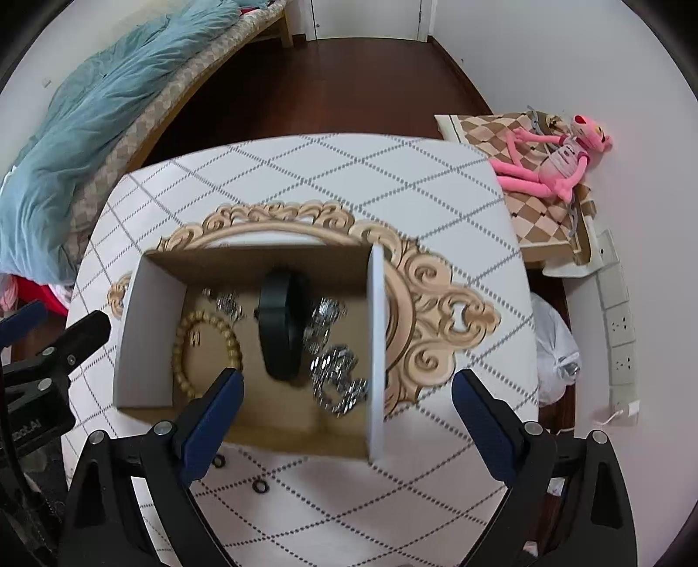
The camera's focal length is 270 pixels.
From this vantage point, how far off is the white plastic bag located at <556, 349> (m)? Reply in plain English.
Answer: In this image, the depth of the white plastic bag located at <556, 349> is roughly 0.45 metres.
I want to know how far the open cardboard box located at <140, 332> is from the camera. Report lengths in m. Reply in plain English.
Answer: The open cardboard box located at <140, 332> lies at roughly 0.16 metres from the camera.
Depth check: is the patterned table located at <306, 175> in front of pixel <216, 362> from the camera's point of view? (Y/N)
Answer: N
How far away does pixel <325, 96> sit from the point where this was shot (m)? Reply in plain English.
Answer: Pixel <325, 96> is at a depth of 1.02 metres.
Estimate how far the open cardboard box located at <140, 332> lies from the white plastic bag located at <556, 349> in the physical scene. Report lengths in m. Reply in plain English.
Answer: The segment joining the white plastic bag located at <556, 349> and the open cardboard box located at <140, 332> has a length of 0.69 metres.
